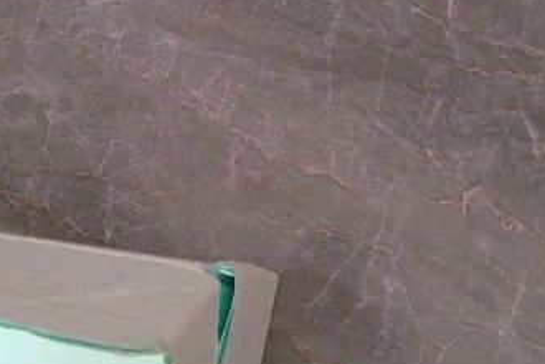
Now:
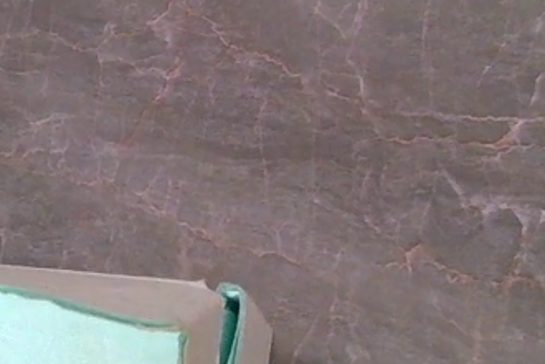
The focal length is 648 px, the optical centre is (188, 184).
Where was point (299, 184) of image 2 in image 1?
[364, 104]
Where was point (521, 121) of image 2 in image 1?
out of view
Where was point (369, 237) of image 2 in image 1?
[427, 171]
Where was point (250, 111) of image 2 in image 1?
[323, 18]
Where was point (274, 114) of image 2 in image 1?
[349, 25]
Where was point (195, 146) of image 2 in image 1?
[259, 49]
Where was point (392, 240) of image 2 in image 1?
[451, 178]
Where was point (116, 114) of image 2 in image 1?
[179, 3]
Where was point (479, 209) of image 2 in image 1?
out of view
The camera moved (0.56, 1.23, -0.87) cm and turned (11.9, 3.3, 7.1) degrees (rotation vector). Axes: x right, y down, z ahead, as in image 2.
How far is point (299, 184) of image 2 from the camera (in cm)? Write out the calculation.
Same point in image 1: (364, 104)
Lens distortion: small
Corrected for the turn = (364, 104) rotated by (-11.9, -3.3, -7.1) degrees = (321, 221)
Parallax in y = 221 − 184 = 37 px
Pixels from centre = 221 − 184 = 37 px
Depth = (focal length × move down − pixels from centre × move ahead) / parallax = (648 × 1.23 − 37 × (-0.87)) / 37 = (797.04 − (-32.19)) / 37 = 829.23 / 37 = 22.4 cm
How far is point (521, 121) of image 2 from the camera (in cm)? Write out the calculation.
Same point in image 1: out of view, so can't triangulate
Estimated depth ≈ 22.2 cm
